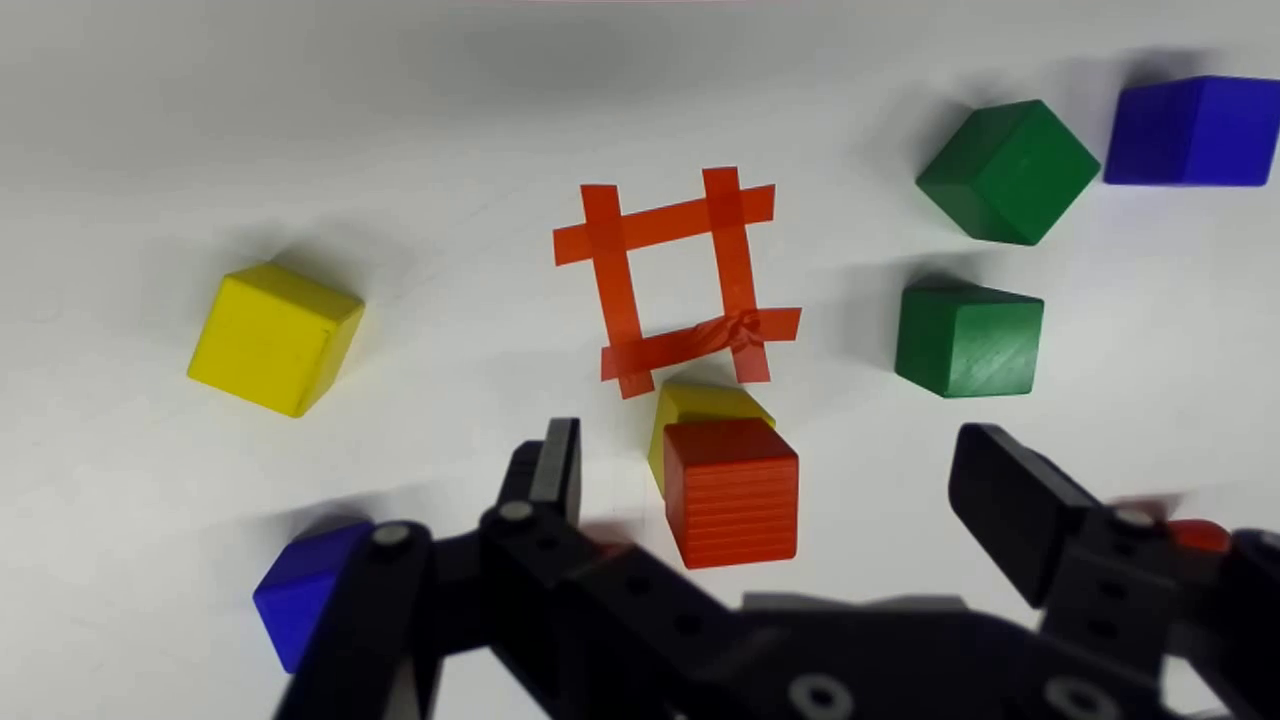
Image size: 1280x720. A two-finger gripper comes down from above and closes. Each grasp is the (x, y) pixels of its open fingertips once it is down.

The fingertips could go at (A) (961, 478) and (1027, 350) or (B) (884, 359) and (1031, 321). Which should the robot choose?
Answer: B

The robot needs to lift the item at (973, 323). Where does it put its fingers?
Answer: [[920, 402], [992, 267]]

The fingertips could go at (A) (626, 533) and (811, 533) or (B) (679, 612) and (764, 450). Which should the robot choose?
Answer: A

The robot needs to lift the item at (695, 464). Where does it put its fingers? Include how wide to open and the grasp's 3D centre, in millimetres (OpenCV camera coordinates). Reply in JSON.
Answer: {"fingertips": [[684, 559], [780, 406]], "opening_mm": 84, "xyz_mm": [47, 58, 314]}

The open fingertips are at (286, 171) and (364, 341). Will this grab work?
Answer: No

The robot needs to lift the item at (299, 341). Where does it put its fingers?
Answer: [[209, 302], [362, 365]]

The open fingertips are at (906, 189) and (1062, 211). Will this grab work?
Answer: Yes

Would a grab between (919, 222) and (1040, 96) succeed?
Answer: Yes

